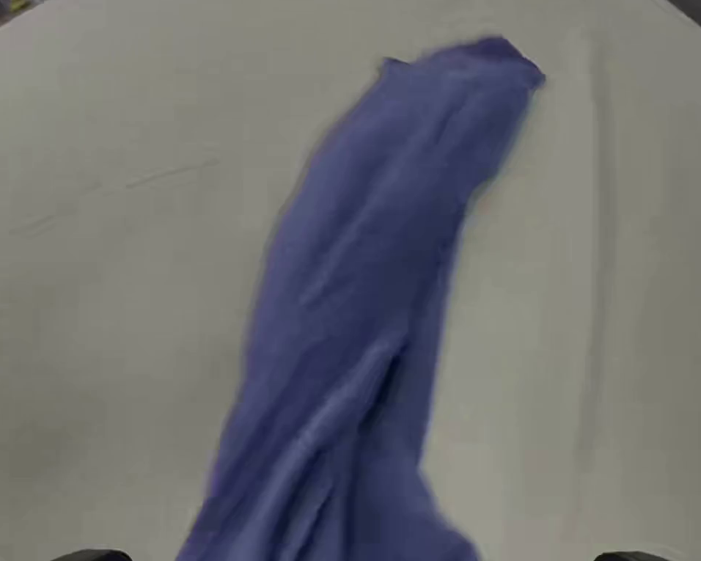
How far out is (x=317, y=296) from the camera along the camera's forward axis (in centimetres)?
18.6

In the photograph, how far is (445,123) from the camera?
0.807 ft

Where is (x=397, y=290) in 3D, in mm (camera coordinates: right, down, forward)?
(21, 4, 189)

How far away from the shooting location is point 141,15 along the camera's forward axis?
0.436 meters

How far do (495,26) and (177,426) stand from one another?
41.3cm

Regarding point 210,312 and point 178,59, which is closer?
point 210,312

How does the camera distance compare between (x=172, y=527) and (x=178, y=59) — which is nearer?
(x=172, y=527)

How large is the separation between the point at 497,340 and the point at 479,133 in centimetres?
13.8

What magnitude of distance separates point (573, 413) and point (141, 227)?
0.241 metres

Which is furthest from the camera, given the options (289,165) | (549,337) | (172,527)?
(289,165)

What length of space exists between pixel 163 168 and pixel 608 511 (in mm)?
304

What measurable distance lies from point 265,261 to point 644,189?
0.768ft

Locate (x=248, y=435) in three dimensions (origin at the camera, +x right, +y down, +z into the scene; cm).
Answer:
(-4.1, 6.1, 15.4)

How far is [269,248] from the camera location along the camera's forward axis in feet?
0.674

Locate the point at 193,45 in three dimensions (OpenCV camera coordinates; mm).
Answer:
(-148, -231, 349)

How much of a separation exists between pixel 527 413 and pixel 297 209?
149 mm

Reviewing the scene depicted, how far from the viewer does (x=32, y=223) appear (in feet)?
0.786

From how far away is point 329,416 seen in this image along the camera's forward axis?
0.514 ft

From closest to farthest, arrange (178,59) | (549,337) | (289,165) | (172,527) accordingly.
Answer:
1. (172,527)
2. (549,337)
3. (289,165)
4. (178,59)

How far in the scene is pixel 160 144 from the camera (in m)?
0.263

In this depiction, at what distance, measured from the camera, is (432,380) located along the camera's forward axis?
0.167 meters

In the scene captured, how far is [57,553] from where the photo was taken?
12.8cm
